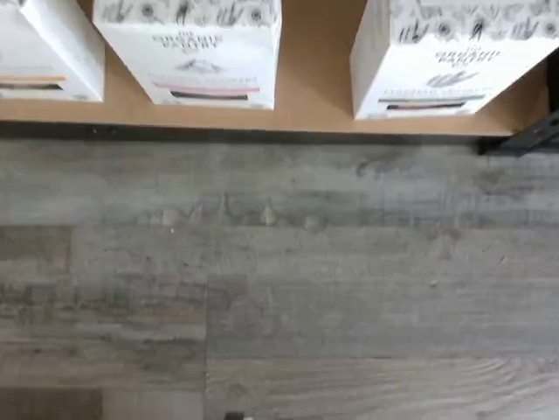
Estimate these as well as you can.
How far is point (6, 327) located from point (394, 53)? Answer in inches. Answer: around 19.0in
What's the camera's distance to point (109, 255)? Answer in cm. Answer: around 57.7cm
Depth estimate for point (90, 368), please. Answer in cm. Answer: around 56.3cm
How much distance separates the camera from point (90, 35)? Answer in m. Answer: around 0.486m
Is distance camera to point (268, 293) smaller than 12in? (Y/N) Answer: N
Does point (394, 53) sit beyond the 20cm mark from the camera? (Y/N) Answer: Y
